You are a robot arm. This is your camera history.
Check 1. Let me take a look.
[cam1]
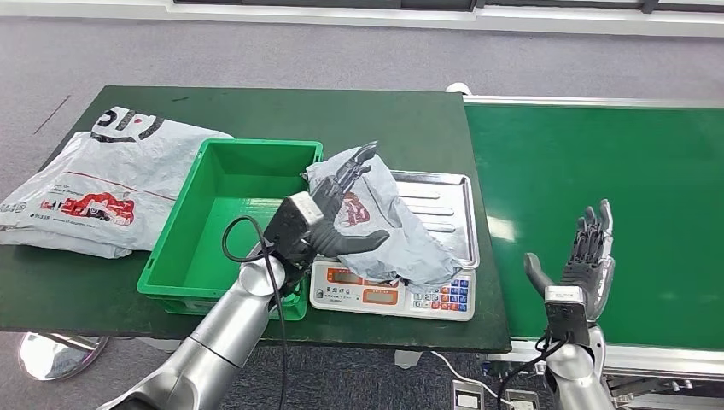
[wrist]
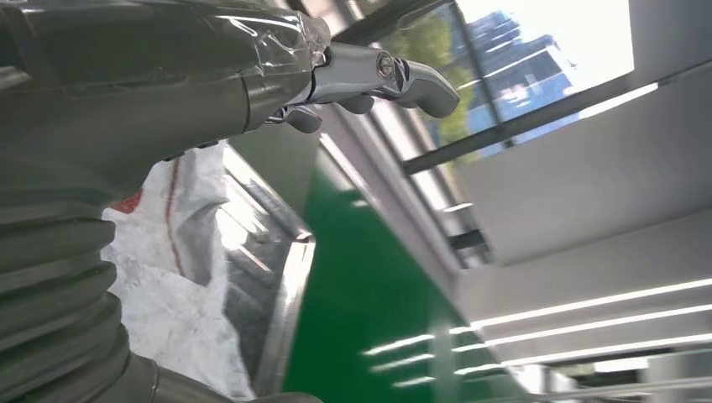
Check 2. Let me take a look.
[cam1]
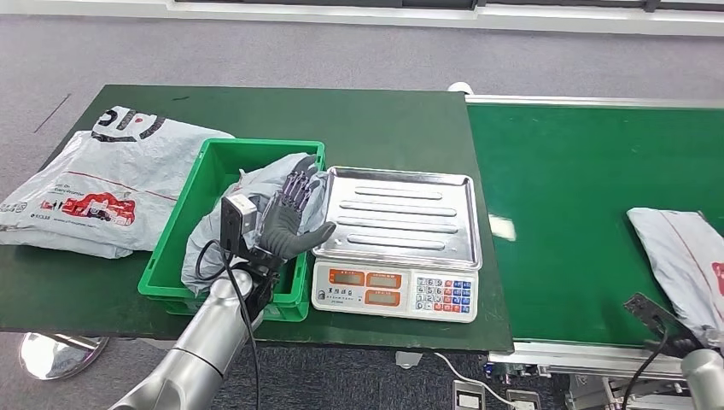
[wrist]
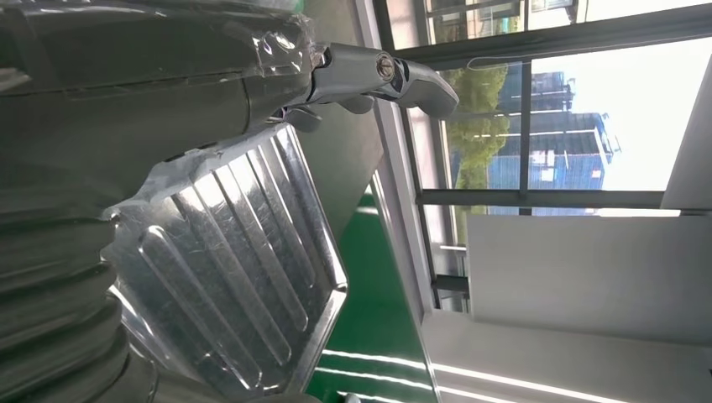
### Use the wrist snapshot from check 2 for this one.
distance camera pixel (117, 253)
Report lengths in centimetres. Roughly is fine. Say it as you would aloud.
twenty-two centimetres

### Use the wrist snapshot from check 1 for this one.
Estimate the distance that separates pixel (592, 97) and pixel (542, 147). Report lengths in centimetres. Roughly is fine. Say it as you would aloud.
forty-four centimetres

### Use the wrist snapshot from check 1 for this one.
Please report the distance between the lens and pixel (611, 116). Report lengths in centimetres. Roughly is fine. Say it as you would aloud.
two hundred forty-three centimetres

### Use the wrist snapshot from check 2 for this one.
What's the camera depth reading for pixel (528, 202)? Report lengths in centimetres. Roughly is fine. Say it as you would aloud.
two hundred seventy-three centimetres

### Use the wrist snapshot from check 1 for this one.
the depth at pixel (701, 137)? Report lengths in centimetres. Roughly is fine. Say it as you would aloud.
two hundred forty centimetres

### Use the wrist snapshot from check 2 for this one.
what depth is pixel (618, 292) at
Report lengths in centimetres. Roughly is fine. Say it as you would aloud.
two hundred sixty-nine centimetres

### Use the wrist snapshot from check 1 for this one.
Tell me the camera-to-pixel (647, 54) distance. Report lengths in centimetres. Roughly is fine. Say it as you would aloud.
two hundred twenty-two centimetres

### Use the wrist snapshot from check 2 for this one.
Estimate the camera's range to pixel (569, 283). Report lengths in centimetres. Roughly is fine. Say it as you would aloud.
two hundred seventy-eight centimetres

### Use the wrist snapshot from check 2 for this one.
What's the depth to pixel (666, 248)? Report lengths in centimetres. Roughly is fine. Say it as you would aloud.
two hundred forty-four centimetres

